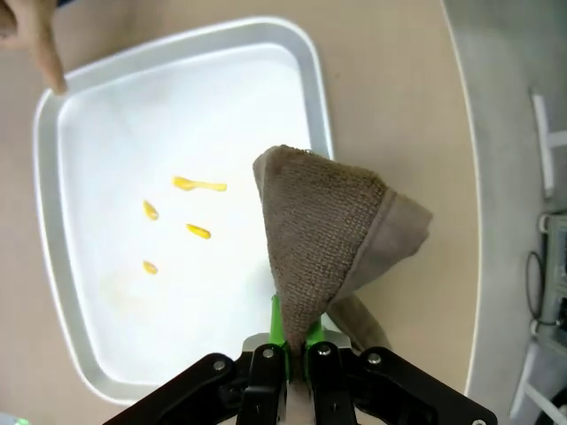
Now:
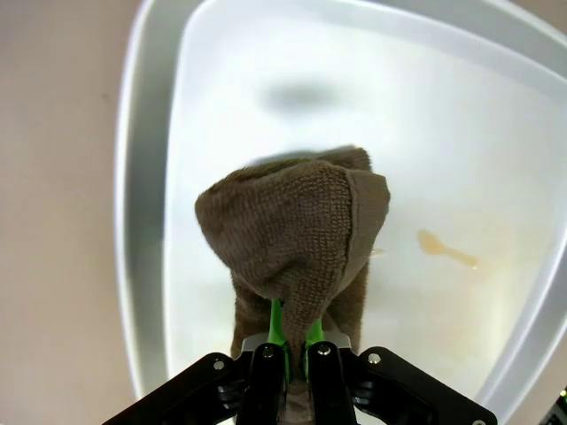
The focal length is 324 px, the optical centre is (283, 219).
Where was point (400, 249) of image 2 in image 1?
[167, 193]
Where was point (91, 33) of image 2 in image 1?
[28, 135]
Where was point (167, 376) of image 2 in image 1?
[81, 308]
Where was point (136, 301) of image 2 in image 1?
[53, 251]
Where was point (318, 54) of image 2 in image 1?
[106, 113]
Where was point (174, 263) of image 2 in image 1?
[71, 232]
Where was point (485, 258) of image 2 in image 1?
[230, 183]
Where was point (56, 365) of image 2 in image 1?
[35, 329]
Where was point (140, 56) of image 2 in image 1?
[39, 140]
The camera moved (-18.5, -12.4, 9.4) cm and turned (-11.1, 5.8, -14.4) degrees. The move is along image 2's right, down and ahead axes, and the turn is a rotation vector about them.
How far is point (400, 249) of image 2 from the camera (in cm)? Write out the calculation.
Same point in image 1: (167, 193)
Lens distortion: too large to triangulate
Depth ≈ 17.0 cm
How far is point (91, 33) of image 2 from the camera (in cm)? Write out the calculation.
Same point in image 1: (28, 135)
Lens distortion: too large to triangulate
Depth ≈ 13.5 cm
